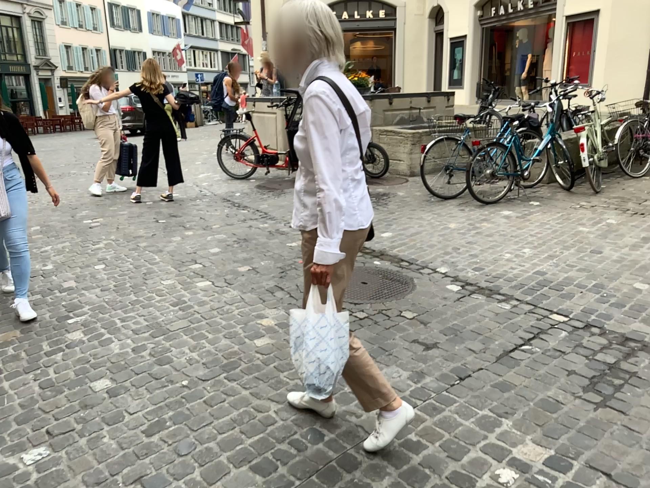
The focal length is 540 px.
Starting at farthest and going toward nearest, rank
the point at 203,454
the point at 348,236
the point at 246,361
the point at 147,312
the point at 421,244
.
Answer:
the point at 421,244
the point at 147,312
the point at 246,361
the point at 203,454
the point at 348,236

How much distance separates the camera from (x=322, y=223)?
179 cm

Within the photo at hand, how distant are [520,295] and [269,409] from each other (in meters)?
2.00

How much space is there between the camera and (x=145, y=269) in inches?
167

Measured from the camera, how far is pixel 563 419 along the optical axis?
88.1 inches

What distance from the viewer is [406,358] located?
2771mm

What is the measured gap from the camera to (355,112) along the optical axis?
1.81 m

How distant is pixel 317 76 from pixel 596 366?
6.60 ft

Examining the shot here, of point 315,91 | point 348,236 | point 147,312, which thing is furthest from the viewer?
point 147,312

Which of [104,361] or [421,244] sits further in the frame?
[421,244]

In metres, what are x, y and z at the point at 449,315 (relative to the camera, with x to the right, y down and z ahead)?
(0.79, 0.43, 3.30)

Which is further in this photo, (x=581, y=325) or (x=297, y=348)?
(x=581, y=325)

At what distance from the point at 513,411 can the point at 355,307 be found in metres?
1.30

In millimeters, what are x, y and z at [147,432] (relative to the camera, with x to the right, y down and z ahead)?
(-714, 778, 2252)

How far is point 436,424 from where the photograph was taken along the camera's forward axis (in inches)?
87.0

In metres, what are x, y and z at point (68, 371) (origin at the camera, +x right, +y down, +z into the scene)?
(-1.28, 0.65, 2.78)

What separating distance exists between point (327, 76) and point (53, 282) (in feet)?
10.5

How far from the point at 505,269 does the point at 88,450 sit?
3018mm

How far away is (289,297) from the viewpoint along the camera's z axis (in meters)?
3.62

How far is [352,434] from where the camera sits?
7.07 feet

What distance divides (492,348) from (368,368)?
118cm

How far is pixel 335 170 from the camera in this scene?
1757mm

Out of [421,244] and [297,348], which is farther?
[421,244]
